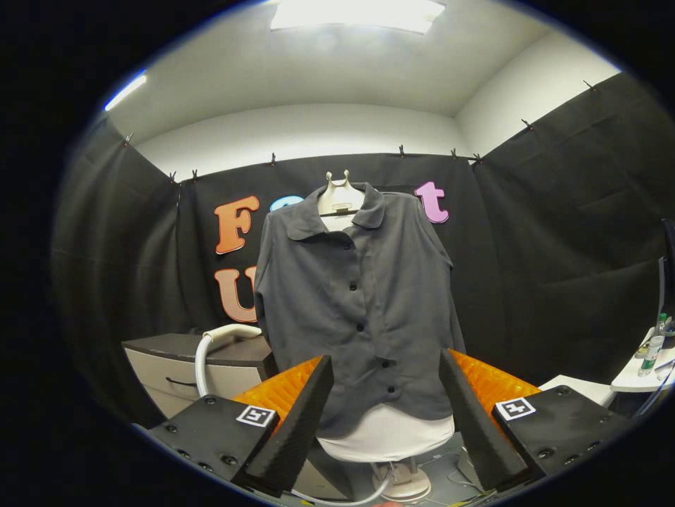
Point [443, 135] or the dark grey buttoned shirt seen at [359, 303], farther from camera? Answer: point [443, 135]
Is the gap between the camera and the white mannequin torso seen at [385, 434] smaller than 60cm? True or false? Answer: True.
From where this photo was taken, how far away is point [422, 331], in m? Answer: 0.439
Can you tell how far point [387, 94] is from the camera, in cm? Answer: 172.8
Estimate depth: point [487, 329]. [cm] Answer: 100.0
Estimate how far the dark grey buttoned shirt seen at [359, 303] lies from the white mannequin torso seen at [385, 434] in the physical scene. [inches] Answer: 14.7
